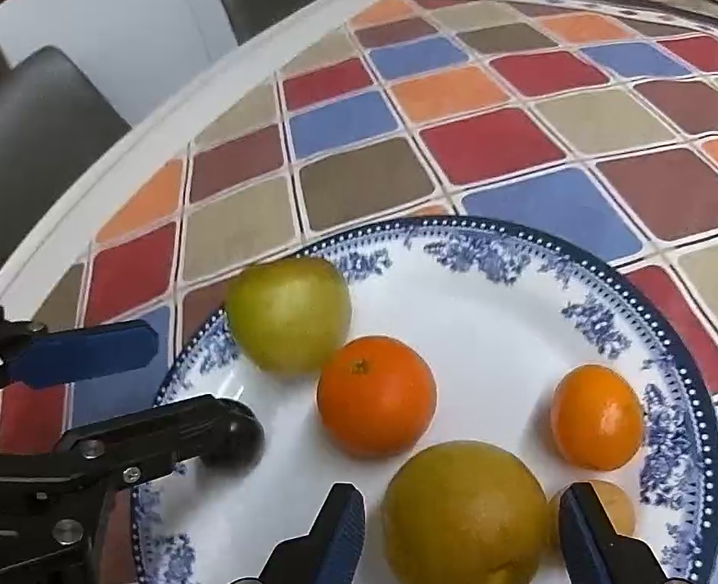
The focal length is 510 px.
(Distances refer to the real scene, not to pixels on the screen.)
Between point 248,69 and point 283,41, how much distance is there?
0.06 meters

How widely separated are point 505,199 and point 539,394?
0.11 meters

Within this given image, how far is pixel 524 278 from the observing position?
19.5 centimetres

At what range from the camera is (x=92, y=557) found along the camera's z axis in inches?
3.45

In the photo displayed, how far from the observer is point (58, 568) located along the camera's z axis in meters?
0.08

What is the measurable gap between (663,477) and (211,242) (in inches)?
9.92

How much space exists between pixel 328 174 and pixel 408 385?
17.1 cm

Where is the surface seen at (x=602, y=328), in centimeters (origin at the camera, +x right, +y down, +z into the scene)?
(8.9, 1.2, 17.1)

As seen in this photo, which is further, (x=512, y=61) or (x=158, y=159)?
(x=158, y=159)

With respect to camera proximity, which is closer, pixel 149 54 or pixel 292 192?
pixel 292 192

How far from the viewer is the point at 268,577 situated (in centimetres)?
8.1

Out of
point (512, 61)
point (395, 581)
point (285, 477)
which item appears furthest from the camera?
point (512, 61)

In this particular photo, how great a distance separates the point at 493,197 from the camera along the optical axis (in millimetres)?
245

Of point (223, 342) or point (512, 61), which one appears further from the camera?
point (512, 61)

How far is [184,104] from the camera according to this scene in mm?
441

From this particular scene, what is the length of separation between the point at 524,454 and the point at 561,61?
0.30 meters

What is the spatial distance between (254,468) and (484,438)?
0.286 feet

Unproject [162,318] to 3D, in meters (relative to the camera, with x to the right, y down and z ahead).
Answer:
(-0.105, 0.011, 0.255)

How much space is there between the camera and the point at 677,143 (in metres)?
0.24

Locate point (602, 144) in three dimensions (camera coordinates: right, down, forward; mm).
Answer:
(134, -88, 255)

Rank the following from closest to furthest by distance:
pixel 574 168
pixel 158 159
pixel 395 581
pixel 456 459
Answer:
1. pixel 456 459
2. pixel 395 581
3. pixel 574 168
4. pixel 158 159

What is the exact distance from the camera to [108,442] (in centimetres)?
11.8

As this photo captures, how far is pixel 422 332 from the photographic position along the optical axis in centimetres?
19.8
